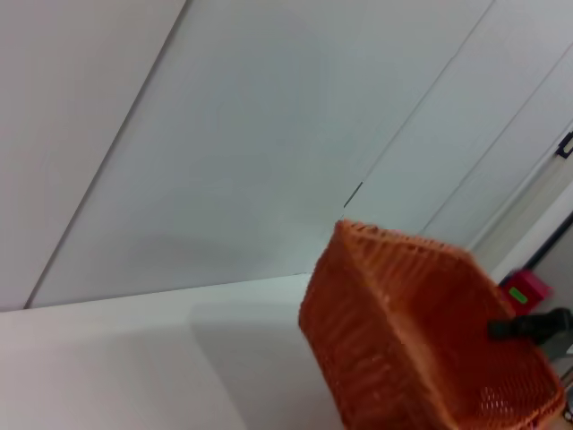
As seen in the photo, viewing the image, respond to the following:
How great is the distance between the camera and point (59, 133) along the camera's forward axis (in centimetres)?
35.1

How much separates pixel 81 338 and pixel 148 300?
0.320 ft

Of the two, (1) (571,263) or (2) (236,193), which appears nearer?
(2) (236,193)

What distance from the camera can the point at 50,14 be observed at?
0.981ft

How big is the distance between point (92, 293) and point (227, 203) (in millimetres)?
149

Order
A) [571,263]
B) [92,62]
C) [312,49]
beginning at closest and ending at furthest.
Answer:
[92,62], [312,49], [571,263]

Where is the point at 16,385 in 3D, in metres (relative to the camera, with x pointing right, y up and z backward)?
(-0.180, -0.115, -0.376)

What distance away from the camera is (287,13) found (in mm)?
410

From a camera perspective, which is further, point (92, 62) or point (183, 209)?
point (183, 209)

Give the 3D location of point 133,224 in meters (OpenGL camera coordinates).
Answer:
(-0.124, -0.006, -0.463)

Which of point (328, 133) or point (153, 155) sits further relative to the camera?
point (328, 133)

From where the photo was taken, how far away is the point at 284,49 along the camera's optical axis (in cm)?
43.6

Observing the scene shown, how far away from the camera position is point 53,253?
1.385 ft

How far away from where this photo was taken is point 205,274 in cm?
60.8

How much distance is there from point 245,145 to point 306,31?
112mm

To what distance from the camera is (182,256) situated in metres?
0.549

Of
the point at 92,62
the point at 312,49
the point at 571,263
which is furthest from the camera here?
the point at 571,263

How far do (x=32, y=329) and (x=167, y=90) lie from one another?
21.1 centimetres

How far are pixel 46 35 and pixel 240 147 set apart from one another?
0.685ft

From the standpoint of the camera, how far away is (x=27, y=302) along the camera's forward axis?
0.436 meters

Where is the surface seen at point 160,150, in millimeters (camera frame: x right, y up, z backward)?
(-93, 52, -424)

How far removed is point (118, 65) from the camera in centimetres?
34.7

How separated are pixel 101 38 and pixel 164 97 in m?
0.069
